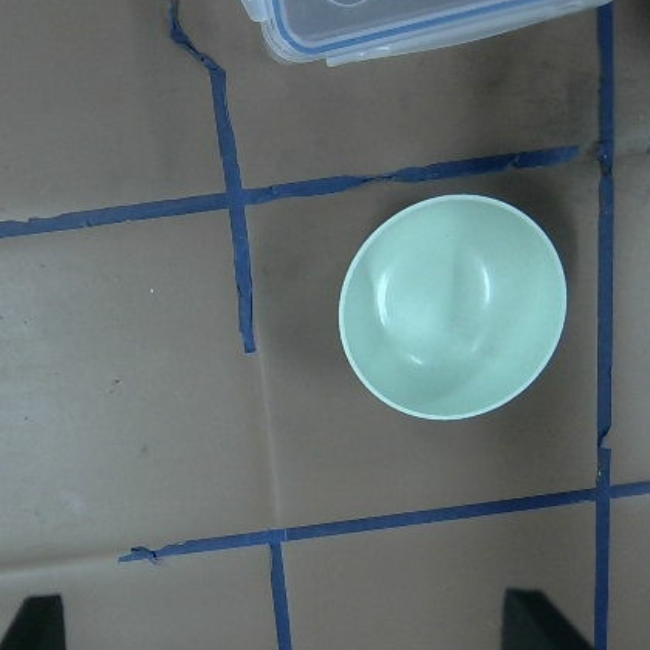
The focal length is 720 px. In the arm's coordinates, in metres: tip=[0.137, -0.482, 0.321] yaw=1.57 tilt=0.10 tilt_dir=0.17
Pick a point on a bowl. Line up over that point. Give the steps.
Bowl: pixel (455, 291)
Where the gripper would land: (237, 346)
Offset right in the picture ≈ 0.143 m
Offset up in the picture ≈ 0.035 m
Picture right, in the arm's axes = (cos(yaw), sin(yaw)) = (cos(1.57), sin(1.57)) = (0.001, 1.000)
Picture up, in the arm's axes = (-sin(yaw), cos(yaw)) = (-1.000, 0.001)
Move = offset right × picture right + offset up × picture up = 0.143 × (0.001, 1.000) + 0.035 × (-1.000, 0.001) = (-0.035, 0.143) m
Goal = tip + move = (0.137, -0.482) + (-0.035, 0.143) = (0.102, -0.339) m
Length of the move = √((-0.035)² + 0.143²) = 0.147 m
Lined up to begin with (within 0.02 m)? 0.147 ≥ 0.02, so no
